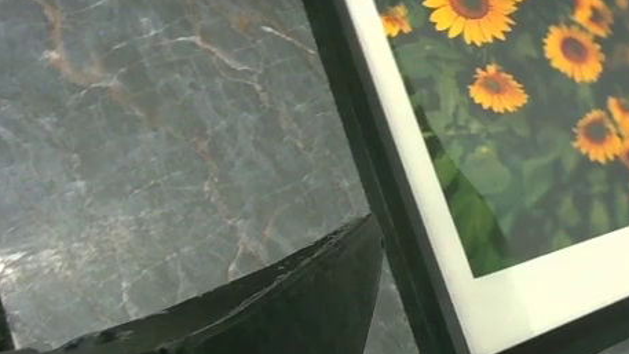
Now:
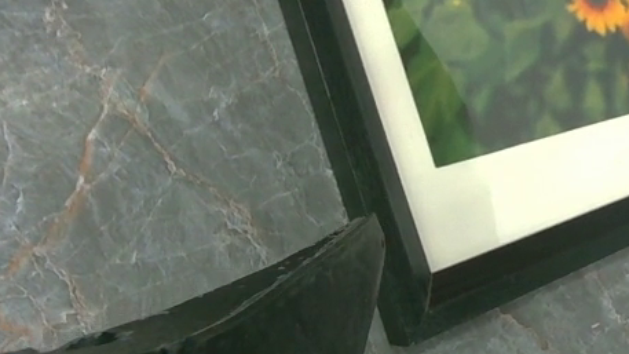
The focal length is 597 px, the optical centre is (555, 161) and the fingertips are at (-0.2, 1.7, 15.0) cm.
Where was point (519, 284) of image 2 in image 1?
out of view
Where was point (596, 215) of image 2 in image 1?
[610, 309]
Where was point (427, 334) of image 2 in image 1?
out of view
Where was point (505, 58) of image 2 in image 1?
[525, 189]
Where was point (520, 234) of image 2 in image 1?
[546, 329]
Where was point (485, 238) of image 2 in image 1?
[517, 333]
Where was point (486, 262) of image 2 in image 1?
[518, 351]
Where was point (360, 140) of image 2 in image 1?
[417, 259]
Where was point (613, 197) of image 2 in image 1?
[624, 294]
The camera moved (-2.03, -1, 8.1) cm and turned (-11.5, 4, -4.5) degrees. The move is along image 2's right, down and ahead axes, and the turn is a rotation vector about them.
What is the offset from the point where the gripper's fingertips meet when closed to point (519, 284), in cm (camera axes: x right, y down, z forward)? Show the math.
Same point in image 1: out of view, so can't triangulate
Depth ≈ 27.8 cm
Right of the camera = (x − centre x) × depth ÷ focal length = (519 − 555) × 27.8 ÷ 597 = -1.7 cm
Down from the camera = (y − centre y) × depth ÷ focal length = (284 − 161) × 27.8 ÷ 597 = 5.7 cm
From the fingertips = (right, down, depth) − fingertips = (-1.7, 5.7, 27.8) − (-0.2, 1.7, 15.0) = (-1.5, 4.0, 12.8) cm
Between the fingers? no
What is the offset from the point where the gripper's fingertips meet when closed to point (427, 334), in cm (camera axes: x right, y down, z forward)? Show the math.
Same point in image 1: out of view, so can't triangulate
Depth ≈ 24.7 cm
Right of the camera = (x − centre x) × depth ÷ focal length = (427 − 555) × 24.7 ÷ 597 = -5.3 cm
Down from the camera = (y − centre y) × depth ÷ focal length = (334 − 161) × 24.7 ÷ 597 = 7.2 cm
From the fingertips = (right, down, depth) − fingertips = (-5.3, 7.2, 24.7) − (-0.2, 1.7, 15.0) = (-5.1, 5.5, 9.7) cm
Between the fingers? no
